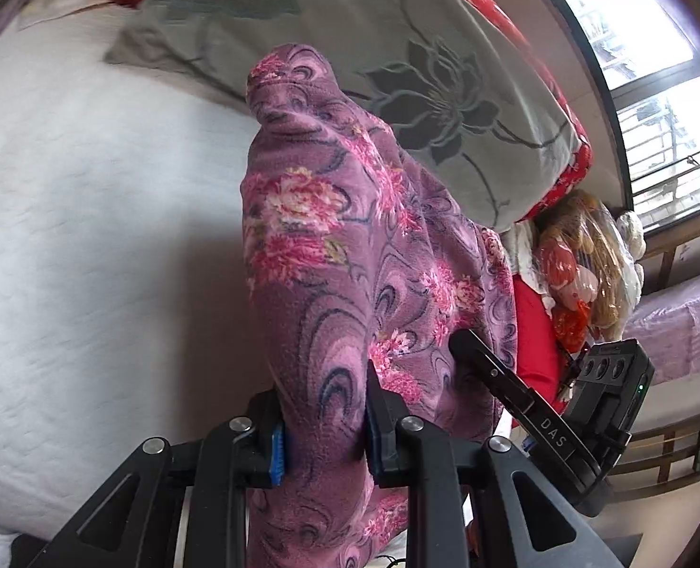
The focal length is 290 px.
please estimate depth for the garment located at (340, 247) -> 92mm
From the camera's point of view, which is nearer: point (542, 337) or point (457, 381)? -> Point (457, 381)
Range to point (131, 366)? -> 128mm
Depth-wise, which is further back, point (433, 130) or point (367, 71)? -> Point (433, 130)
